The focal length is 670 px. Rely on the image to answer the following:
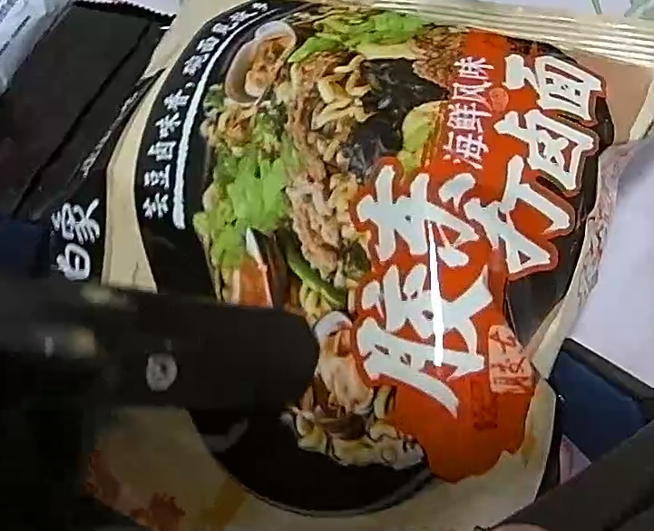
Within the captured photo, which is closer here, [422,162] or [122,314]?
[122,314]

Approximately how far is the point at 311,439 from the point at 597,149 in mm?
86

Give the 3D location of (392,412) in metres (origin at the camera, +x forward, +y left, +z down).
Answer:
(0.122, -0.012, 0.027)

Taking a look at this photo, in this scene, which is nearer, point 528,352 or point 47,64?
point 528,352

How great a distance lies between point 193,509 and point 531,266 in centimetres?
8.4

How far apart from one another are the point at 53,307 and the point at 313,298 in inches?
2.57

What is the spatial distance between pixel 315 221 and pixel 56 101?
0.121 metres

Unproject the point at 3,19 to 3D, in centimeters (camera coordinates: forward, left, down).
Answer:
(21.8, 12.0, -8.9)

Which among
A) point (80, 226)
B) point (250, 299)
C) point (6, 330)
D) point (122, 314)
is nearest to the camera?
point (6, 330)

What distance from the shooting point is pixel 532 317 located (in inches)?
4.92

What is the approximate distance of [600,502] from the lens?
6.6cm

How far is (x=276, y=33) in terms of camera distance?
16.2cm

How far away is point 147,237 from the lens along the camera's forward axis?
0.494 ft

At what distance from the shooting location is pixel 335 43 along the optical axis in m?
0.155

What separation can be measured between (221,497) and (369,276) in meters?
0.054

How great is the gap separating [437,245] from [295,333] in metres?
0.032

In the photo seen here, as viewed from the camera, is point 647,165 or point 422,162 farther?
point 647,165

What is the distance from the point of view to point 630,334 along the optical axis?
0.522ft

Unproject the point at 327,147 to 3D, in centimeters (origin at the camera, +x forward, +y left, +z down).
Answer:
(14.1, 0.0, -2.5)

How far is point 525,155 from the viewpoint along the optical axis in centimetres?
13.5

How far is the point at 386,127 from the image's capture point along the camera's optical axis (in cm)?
14.0

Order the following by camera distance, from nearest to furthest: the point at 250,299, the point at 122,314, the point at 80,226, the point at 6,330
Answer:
1. the point at 6,330
2. the point at 122,314
3. the point at 250,299
4. the point at 80,226

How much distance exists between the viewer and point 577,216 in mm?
133
